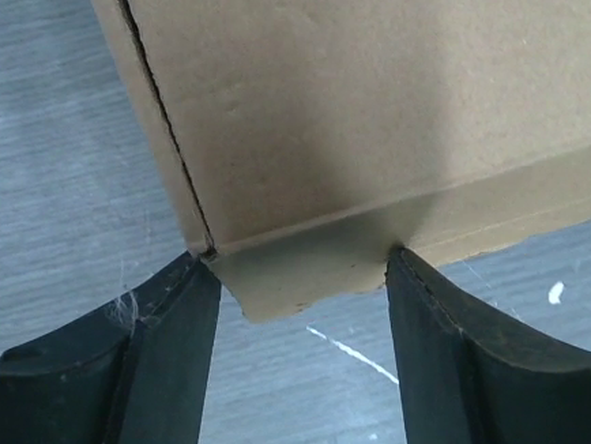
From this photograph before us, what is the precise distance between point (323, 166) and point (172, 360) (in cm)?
5.2

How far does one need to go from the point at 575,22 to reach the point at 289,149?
2.97 inches

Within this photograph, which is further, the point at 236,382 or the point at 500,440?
the point at 236,382

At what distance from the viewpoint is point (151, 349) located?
0.09 metres

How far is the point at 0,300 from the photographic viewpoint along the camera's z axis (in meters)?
0.18

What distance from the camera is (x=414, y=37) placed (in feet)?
0.39

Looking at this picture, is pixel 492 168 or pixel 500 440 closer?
pixel 500 440

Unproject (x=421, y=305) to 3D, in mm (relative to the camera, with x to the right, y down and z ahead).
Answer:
(25, 16, 105)

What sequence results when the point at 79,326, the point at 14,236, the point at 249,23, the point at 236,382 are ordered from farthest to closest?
the point at 236,382
the point at 14,236
the point at 249,23
the point at 79,326

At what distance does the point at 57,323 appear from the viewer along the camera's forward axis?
0.18m

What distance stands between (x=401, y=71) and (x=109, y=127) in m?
0.09

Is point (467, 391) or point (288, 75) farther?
point (288, 75)

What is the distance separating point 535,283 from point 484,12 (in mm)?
119

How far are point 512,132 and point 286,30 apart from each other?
58 millimetres

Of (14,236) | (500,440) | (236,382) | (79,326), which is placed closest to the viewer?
(500,440)

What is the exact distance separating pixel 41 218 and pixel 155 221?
0.116ft

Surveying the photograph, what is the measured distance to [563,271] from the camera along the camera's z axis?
0.662 feet

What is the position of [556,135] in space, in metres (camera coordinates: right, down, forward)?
(0.063, -0.021, 0.126)

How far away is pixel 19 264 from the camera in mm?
175

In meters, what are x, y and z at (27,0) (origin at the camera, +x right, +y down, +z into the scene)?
(-0.074, -0.062, 0.146)

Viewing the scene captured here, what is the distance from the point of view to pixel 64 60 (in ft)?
0.50

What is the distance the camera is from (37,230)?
0.17m

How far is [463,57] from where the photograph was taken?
121 mm
